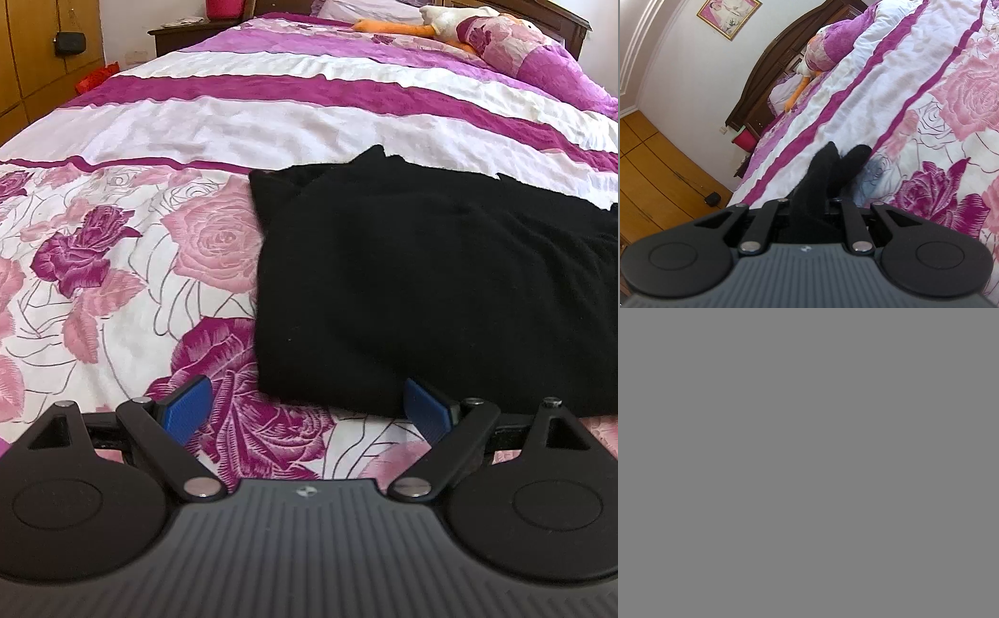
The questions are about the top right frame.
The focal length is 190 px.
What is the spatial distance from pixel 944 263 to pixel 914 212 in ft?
0.32

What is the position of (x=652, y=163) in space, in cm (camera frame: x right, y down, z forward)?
(-204.8, 15.0, 188.8)

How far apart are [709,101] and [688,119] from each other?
452mm

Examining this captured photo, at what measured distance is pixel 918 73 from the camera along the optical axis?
217 mm

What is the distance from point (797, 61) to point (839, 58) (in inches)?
42.47

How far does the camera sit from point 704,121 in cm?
221.8

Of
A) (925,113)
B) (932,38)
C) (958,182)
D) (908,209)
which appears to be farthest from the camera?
(932,38)

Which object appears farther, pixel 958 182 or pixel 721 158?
pixel 721 158

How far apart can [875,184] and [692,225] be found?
0.567 feet

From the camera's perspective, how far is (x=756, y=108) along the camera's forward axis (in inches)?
79.55

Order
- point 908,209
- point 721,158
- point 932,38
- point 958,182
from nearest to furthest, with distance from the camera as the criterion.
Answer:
point 958,182
point 908,209
point 932,38
point 721,158

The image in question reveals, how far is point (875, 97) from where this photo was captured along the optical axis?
0.920ft

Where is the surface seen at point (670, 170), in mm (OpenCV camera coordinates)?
(-1866, 231, 2070)

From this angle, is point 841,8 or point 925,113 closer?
point 925,113

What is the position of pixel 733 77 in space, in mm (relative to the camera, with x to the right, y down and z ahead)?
(-870, -879, 1962)

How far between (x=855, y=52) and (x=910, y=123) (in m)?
0.48

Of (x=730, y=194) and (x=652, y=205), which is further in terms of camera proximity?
(x=730, y=194)

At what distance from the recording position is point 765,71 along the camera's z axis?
1.89 m

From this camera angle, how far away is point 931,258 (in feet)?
0.15

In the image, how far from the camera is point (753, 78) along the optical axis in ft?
6.31

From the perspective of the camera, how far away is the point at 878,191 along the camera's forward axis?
0.18 m

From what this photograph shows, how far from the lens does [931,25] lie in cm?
25.0

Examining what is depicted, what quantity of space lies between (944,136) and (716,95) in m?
2.39
